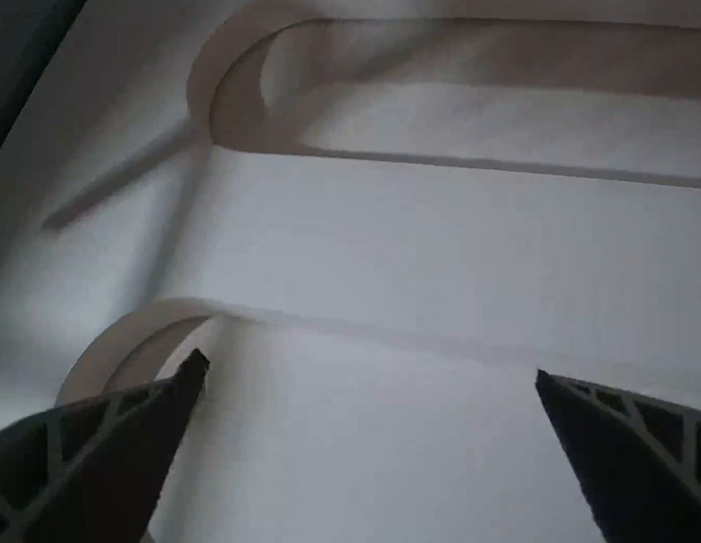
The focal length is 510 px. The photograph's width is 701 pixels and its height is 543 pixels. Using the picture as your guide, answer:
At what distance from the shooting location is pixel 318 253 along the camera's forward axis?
142.4 centimetres

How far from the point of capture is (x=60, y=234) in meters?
1.688

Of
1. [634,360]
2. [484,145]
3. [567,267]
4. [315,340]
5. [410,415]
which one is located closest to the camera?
[634,360]

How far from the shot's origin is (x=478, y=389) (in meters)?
1.363

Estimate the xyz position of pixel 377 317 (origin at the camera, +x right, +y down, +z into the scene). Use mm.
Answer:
(69, 120, 1318)

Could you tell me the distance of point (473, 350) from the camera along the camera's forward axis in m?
1.326

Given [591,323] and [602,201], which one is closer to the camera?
[591,323]

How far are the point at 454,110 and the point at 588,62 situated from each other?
0.511 metres

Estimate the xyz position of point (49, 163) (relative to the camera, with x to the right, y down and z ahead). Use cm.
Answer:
(-113.4, -39.8, 183.8)

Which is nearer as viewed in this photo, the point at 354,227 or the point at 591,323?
the point at 591,323

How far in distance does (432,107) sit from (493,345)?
3.021ft

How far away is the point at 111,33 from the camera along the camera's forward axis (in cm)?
205.5

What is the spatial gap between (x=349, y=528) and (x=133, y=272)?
0.971 meters

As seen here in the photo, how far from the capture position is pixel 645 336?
113.9 centimetres

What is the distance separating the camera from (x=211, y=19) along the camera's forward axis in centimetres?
191.7

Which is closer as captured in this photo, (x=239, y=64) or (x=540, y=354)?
(x=540, y=354)

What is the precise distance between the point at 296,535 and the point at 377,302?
2.181 ft

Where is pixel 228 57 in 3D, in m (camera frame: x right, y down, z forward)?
(-0.501, -0.862, 1.991)

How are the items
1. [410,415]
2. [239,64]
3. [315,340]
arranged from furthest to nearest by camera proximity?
[239,64] → [315,340] → [410,415]

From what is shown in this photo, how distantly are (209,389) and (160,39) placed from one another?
138.4 cm

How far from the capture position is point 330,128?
1815 millimetres

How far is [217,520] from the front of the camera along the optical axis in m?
1.413

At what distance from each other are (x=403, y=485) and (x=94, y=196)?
1.364 meters
